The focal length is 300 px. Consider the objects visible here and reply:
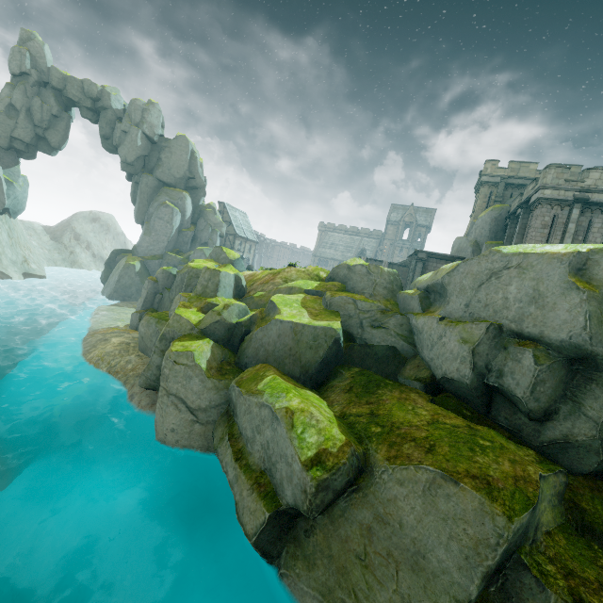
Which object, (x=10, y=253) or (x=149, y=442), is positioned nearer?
(x=149, y=442)

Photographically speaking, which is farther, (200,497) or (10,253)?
(10,253)

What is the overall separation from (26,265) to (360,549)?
54873mm

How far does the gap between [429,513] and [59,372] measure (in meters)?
22.2

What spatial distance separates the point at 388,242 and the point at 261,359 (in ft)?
205

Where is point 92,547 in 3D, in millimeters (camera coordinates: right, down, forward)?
(-7160, 8453, 10344)

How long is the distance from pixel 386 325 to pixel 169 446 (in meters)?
11.3

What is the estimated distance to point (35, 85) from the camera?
38.4 m

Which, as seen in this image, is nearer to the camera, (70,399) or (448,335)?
(448,335)

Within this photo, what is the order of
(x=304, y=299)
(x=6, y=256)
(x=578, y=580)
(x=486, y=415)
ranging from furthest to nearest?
(x=6, y=256)
(x=304, y=299)
(x=486, y=415)
(x=578, y=580)

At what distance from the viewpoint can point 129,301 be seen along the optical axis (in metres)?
39.7

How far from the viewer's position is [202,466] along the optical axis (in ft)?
43.4

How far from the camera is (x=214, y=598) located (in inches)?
343

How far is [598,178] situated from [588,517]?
2046 cm

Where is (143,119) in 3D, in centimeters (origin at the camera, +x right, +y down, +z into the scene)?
(-2197, -2538, 4197)

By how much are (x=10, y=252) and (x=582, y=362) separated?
5798 centimetres

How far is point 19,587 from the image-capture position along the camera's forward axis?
9.93 meters

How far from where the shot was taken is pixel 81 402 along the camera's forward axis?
57.0ft

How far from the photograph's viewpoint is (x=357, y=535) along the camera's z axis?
25.3 feet

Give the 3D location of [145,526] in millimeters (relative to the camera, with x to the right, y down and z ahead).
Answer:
(-5358, 7721, 10359)

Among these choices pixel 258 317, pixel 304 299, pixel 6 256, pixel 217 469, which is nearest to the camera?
pixel 217 469

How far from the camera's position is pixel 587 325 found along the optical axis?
8102 millimetres

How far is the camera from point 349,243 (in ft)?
241
